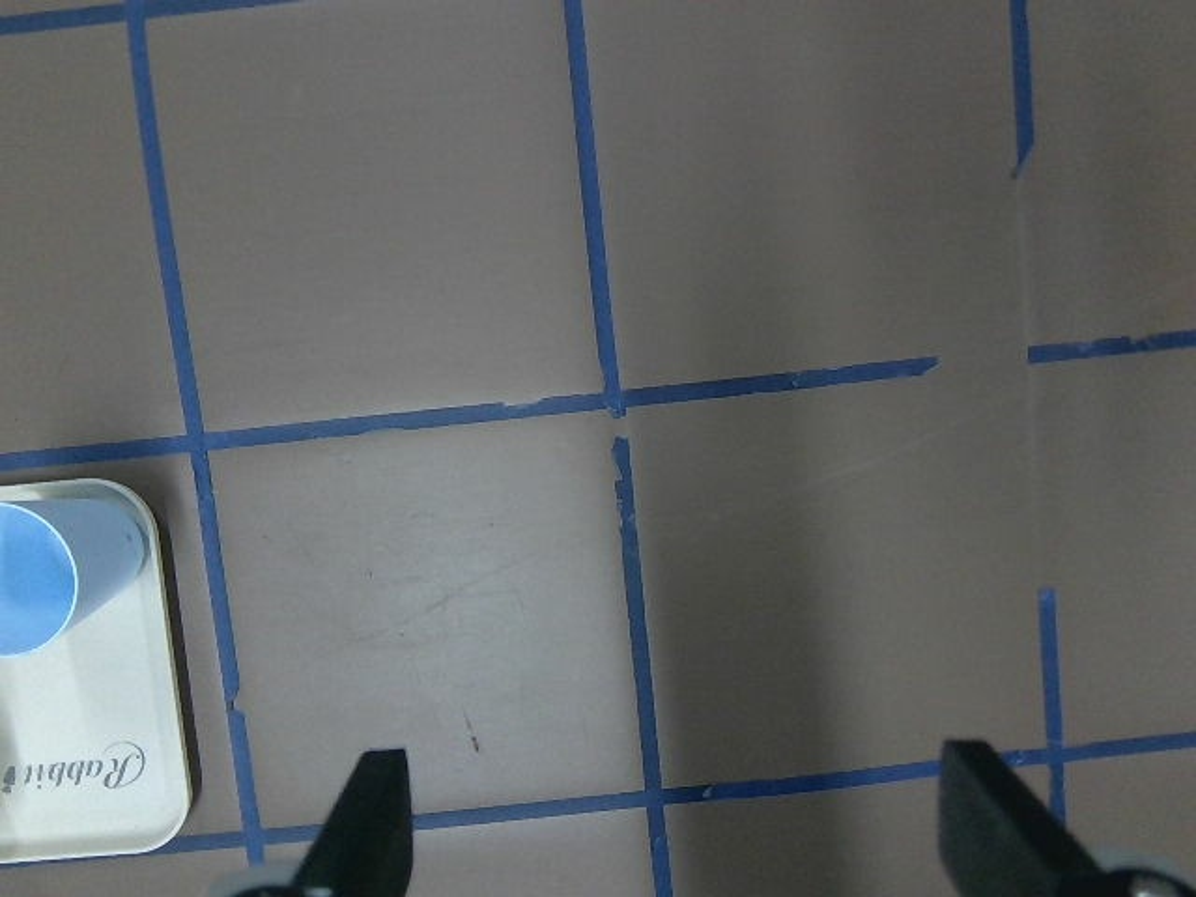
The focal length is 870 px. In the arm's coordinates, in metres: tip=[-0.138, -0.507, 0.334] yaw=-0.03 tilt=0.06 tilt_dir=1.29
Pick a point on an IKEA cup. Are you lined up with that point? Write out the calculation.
IKEA cup: at (71, 552)
Going straight down, the gripper lands at: (620, 520)
Error right in the image ≈ -0.268 m
Error up in the image ≈ 0.001 m
Image right, in the arm's axes = (cos(yaw), sin(yaw)) = (cos(-0.03), sin(-0.03)) = (1.000, -0.030)
Image up, in the arm's axes = (-sin(yaw), cos(yaw)) = (0.030, 1.000)
Move = error right × image right + error up × image up = -0.268 × (1.000, -0.030) + 0.001 × (0.030, 1.000) = (-0.268, 0.009) m
New position = tip + move = (-0.138, -0.507) + (-0.268, 0.009) = (-0.406, -0.498) m
Distance to move = √((-0.268)² + 0.009²) = 0.268 m
Lined up (within 0.02 m)? 0.268 ≥ 0.02, so no
